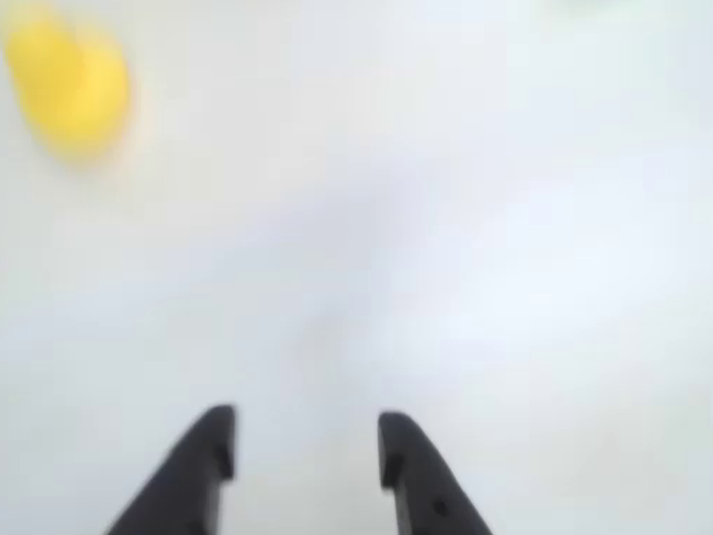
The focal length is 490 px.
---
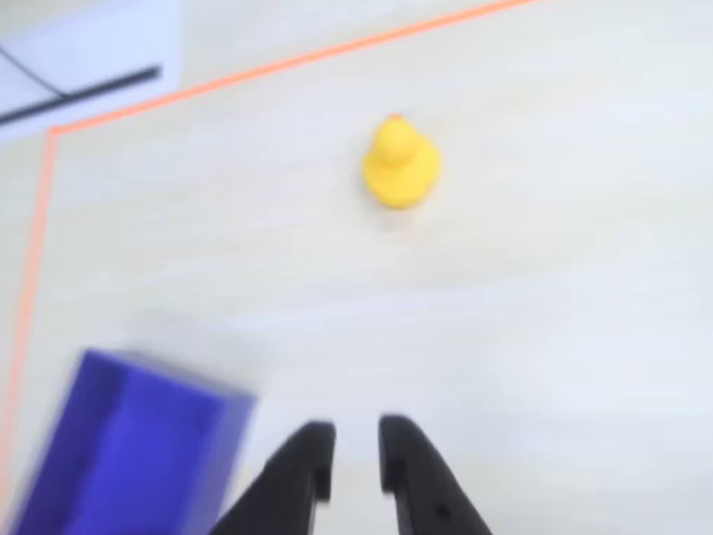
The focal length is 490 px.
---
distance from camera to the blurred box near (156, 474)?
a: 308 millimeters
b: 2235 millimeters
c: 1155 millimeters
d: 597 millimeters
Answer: a: 308 millimeters
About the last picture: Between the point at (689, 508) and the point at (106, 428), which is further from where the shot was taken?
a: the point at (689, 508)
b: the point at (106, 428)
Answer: b: the point at (106, 428)
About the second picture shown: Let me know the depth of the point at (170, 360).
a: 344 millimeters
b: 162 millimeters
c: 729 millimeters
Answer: a: 344 millimeters
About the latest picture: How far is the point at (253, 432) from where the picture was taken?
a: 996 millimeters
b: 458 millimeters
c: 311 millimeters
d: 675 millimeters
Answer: c: 311 millimeters
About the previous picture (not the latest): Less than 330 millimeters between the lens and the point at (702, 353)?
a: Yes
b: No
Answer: a: Yes
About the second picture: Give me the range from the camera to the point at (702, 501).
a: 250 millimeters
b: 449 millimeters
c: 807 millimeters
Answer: a: 250 millimeters
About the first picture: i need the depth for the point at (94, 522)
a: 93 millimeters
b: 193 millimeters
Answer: b: 193 millimeters
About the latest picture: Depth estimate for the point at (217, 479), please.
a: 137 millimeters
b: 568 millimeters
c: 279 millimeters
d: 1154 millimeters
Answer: c: 279 millimeters
